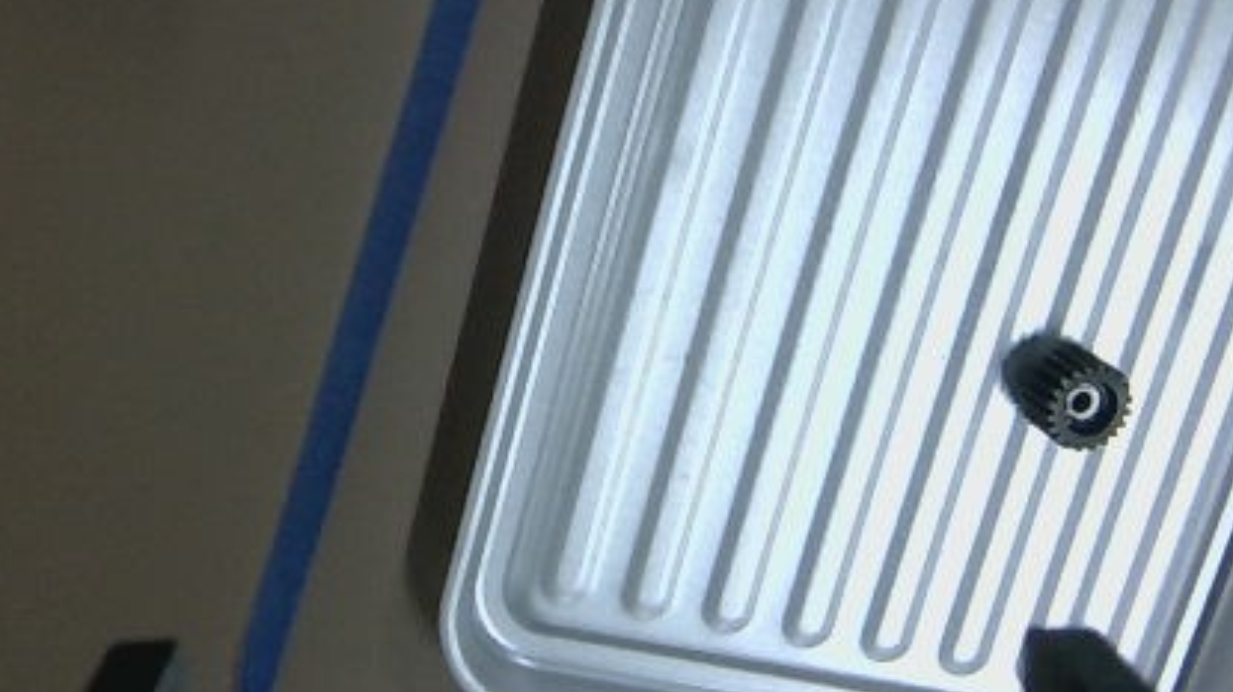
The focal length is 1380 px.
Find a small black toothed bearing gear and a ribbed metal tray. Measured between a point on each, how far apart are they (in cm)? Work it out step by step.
Small black toothed bearing gear: pixel (1065, 390), depth ≈ 31.0 cm
Ribbed metal tray: pixel (1011, 19), depth ≈ 30.5 cm
Difference across the image ≈ 8.4 cm
Depth difference = 31.0 − 30.5 = 0.5 cm
Distance = √(difference across the image² + depth difference²) = √(8.4² + 0.5²) = 8.4 cm
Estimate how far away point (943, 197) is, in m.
0.31
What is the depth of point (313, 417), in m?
0.32
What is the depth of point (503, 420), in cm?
30.8
